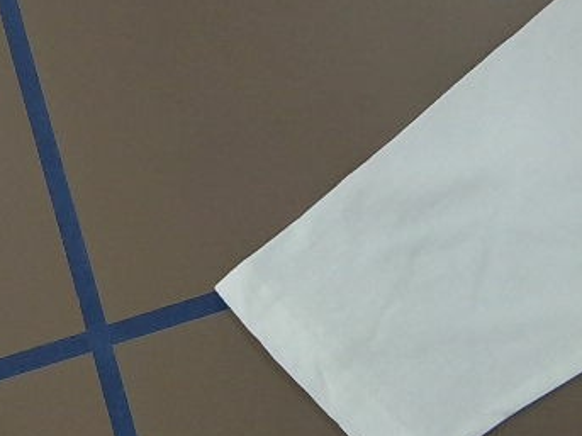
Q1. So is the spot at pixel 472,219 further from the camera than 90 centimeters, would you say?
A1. no

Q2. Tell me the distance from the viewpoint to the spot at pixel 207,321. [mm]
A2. 371 millimeters, roughly.

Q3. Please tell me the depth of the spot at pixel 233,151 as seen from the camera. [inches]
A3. Roughly 15.2 inches from the viewpoint.

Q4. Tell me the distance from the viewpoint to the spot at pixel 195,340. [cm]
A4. Roughly 36.9 centimeters.

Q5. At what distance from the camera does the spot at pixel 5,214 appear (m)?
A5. Maybe 0.374 meters.

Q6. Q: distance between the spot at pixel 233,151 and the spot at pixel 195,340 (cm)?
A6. About 9.3 centimeters apart.

